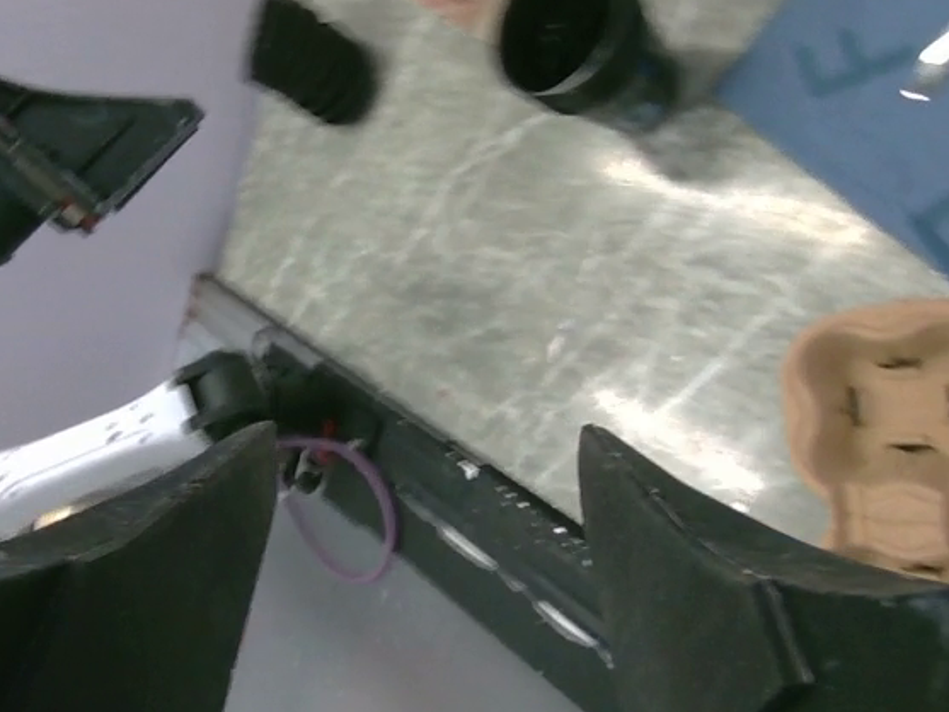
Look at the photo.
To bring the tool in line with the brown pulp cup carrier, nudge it right.
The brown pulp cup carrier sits 36.5 cm from the camera.
